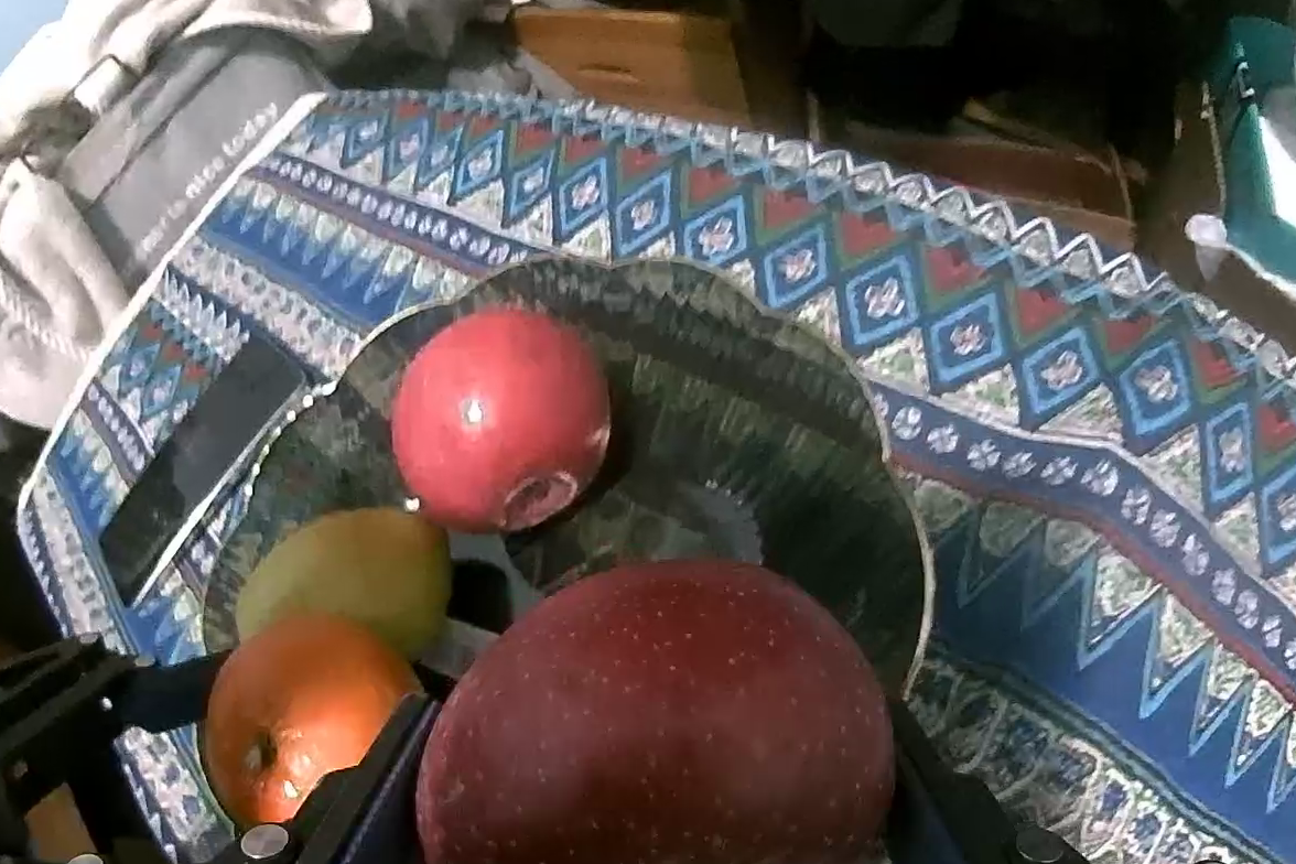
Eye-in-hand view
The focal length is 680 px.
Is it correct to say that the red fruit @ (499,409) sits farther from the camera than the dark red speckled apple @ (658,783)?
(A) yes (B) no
A
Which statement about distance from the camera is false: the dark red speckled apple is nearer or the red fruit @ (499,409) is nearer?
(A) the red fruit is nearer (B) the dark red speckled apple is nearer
A
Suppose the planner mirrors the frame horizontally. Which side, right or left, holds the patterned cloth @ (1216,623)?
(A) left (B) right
A
